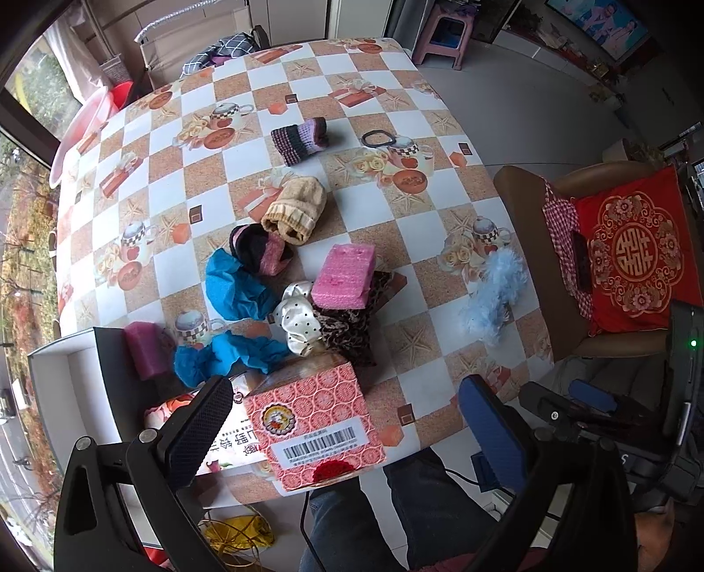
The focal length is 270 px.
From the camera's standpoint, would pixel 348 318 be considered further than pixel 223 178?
No

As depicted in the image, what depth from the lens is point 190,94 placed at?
32.4cm

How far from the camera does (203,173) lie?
32.1cm

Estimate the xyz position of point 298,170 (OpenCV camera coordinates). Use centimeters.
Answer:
(-6.4, -17.7, 33.5)

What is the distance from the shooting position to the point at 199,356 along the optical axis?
10.45 inches

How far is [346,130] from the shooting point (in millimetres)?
348

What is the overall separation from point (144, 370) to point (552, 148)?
201.5 cm

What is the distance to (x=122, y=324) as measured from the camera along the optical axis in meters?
0.286

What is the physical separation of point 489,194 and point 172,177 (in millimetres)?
490

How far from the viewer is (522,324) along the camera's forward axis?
13.47 inches

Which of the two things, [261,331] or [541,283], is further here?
[541,283]

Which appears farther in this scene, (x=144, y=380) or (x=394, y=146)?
(x=394, y=146)

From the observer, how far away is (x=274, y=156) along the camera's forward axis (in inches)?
13.14

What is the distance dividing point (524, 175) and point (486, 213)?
1.088 feet

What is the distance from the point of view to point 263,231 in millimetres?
294

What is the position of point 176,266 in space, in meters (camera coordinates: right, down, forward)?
(-0.222, -0.045, 0.304)

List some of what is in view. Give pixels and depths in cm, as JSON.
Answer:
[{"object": "beige sock roll", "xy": [295, 211], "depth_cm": 26.9}, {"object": "pink foam block", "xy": [348, 275], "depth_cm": 23.3}, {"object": "red patterned box", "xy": [317, 423], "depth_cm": 16.0}, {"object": "striped purple sock roll", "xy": [299, 141], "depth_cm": 29.4}, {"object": "purple foam block", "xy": [145, 348], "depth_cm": 25.0}, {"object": "checkered table", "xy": [423, 88], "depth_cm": 37.6}]

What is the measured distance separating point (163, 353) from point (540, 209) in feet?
2.587
